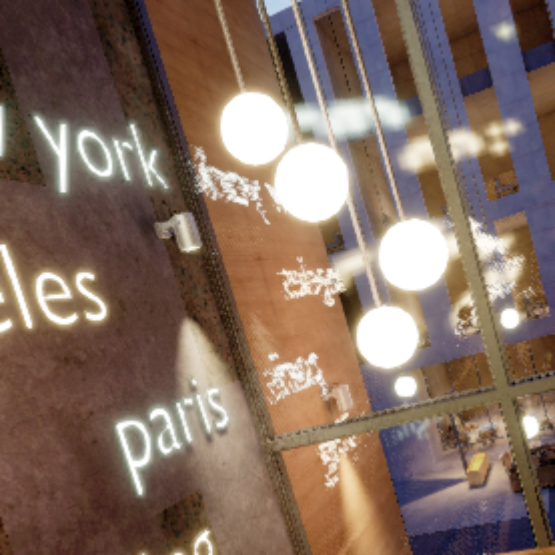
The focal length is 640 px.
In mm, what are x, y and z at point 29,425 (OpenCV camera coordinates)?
(-1206, 753, 3244)

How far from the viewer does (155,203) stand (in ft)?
16.3

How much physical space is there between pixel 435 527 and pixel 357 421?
12668 millimetres

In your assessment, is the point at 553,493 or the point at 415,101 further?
the point at 415,101

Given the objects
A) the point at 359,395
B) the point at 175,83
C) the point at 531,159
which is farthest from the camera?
the point at 531,159

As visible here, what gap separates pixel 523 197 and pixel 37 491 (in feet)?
64.2

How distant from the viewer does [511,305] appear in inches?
801

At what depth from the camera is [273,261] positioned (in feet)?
21.4

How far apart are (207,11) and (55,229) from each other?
3829 mm

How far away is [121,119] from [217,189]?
46.8 inches

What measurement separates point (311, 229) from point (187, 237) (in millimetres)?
3270

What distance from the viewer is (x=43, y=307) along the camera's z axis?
359 cm

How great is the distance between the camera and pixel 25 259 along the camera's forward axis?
11.9 feet

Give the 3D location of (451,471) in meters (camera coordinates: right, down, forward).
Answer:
(5.97, 6.65, 20.58)

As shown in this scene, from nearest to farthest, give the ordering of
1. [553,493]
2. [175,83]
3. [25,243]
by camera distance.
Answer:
[25,243], [175,83], [553,493]

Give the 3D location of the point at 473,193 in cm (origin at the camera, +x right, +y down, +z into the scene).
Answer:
(638, -258, 2086)

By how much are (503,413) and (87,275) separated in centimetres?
291

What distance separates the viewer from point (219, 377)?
4.93m

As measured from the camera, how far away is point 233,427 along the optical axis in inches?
192

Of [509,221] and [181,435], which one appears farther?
[509,221]

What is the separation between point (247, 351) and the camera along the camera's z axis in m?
5.33

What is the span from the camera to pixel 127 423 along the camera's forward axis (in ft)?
12.6

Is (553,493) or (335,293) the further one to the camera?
(553,493)
